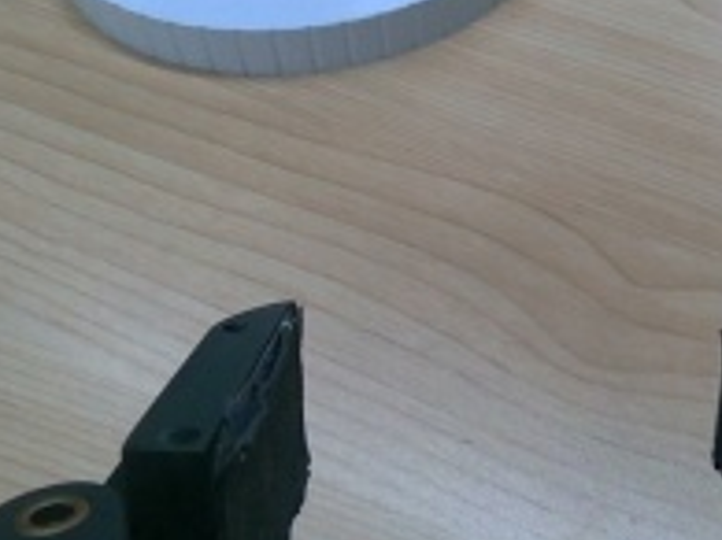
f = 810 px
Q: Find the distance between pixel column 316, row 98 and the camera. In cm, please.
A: 23.4 centimeters.
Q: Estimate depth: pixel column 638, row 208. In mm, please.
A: 198 millimeters.
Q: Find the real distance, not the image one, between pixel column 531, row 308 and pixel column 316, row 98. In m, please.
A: 0.092 meters.
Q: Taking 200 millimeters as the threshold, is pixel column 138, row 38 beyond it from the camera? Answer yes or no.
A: Yes.
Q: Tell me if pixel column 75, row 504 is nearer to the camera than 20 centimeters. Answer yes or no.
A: Yes.
